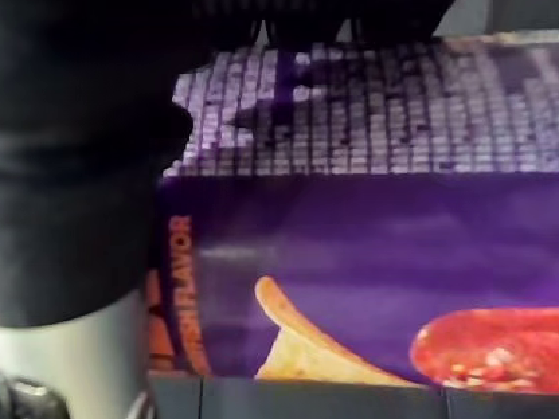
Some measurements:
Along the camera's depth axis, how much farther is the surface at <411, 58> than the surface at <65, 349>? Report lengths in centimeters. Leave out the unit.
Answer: 2.4
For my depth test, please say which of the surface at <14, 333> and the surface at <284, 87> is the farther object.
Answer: surface at <284, 87>
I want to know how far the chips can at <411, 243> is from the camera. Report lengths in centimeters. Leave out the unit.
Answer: 7.1
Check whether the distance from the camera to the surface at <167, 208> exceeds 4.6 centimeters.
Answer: Yes
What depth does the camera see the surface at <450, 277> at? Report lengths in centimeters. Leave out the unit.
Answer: 7.3
